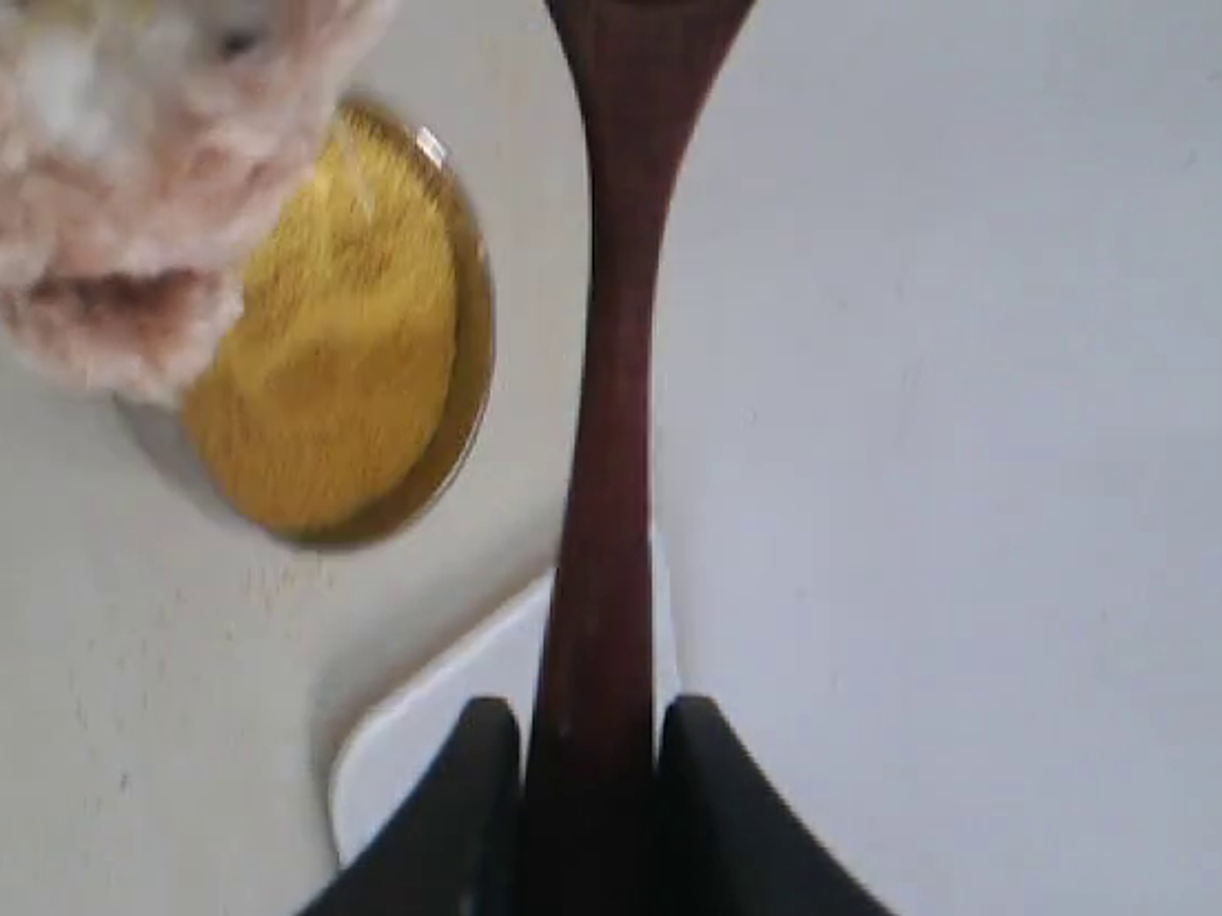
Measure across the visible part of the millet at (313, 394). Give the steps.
Physical size ≈ 13.0 cm
Opposite edges: (246, 514), (431, 188)
Size in pixels = √((431 − 246)² + (514 − 188)²) = 375 px
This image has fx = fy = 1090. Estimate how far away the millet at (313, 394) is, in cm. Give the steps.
Distance = focal length × physical size ÷ size in pixels = 1090 × 13.0 ÷ 375 = 37.8 cm
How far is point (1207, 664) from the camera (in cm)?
48.7
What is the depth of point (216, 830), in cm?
40.5
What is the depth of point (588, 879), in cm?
10.0
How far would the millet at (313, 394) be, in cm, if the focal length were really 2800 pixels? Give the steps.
Distance = focal length × physical size ÷ size in pixels = 2800 × 13.0 ÷ 375 = 97.1 cm
